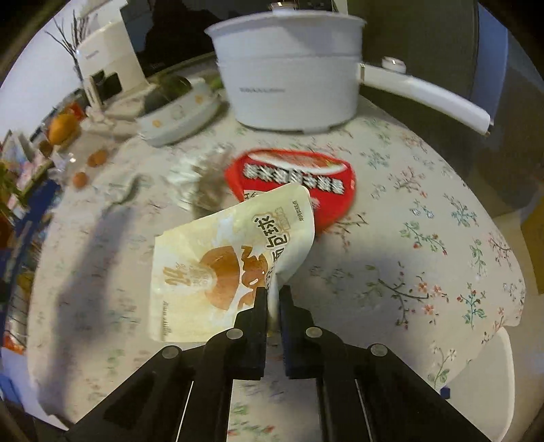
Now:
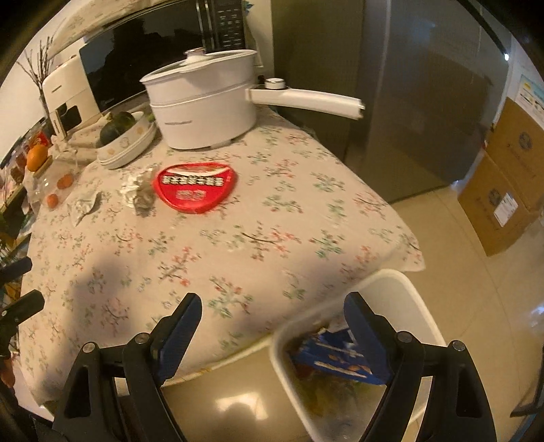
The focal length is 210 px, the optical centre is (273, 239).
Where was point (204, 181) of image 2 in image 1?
[315, 182]
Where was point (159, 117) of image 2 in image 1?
[231, 81]
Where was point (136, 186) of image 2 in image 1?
[196, 175]
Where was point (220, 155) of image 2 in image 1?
[319, 144]
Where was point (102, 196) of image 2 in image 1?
[141, 181]
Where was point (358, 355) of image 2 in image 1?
hidden
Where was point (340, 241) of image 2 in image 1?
[483, 300]
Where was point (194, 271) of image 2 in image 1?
hidden
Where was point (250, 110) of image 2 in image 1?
[356, 93]
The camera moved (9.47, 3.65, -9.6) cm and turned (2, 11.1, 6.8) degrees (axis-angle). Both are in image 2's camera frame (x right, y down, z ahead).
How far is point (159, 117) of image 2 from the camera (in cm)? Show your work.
Same point in image 1: (231, 81)
Lens distortion: too large to triangulate
Estimated depth ≈ 30.6 cm
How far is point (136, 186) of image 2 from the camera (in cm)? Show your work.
Same point in image 1: (196, 175)
Lens distortion: too large to triangulate
Estimated depth ≈ 26.1 cm
